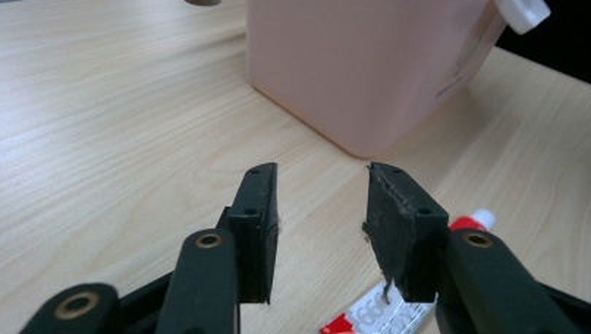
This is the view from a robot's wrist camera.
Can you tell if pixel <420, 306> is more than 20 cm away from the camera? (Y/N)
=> N
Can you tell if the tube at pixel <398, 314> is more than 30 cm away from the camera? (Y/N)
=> N
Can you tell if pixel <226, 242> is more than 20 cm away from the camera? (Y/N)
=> N
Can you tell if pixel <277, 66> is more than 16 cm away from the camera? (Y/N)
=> Y
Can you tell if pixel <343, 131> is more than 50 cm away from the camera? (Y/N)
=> N
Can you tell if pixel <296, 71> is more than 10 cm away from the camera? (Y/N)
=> Y
